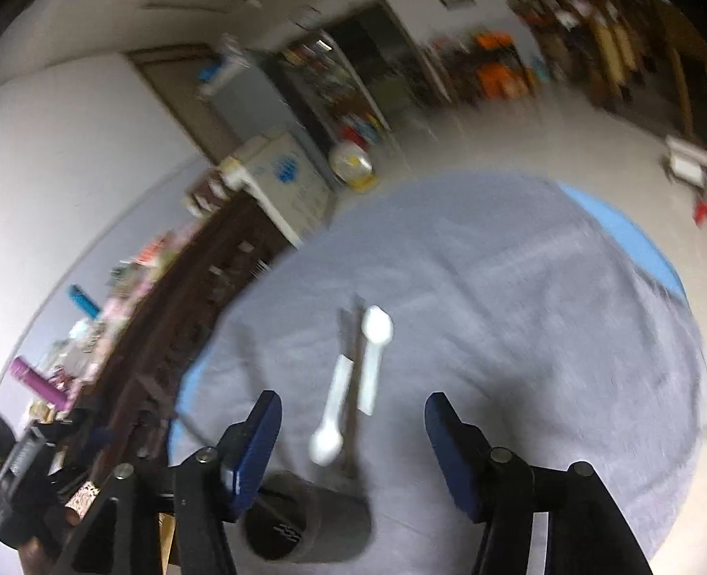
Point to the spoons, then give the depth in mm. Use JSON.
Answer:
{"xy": [334, 422], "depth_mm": 338}

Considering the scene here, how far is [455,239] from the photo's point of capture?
1.539 feet

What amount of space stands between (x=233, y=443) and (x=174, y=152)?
256.9 cm

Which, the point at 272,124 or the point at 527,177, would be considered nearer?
the point at 527,177

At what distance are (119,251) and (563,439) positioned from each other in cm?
195.4

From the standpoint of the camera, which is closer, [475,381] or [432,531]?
[432,531]

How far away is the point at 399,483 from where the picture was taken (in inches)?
9.63

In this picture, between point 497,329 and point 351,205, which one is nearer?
point 497,329

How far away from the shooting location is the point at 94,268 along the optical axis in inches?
46.02

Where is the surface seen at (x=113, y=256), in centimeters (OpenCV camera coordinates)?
(-135.7, -22.0, 129.6)

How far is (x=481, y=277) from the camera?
0.384 m

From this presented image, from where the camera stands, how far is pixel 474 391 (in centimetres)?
27.8

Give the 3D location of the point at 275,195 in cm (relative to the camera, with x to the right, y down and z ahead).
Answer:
(-50.3, -60.9, 185.9)

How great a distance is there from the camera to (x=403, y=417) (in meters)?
0.298

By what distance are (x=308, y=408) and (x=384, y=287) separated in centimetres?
21.9

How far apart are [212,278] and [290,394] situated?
493 millimetres

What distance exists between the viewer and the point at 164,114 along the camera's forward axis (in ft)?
6.108

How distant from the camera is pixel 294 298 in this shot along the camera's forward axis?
596 mm
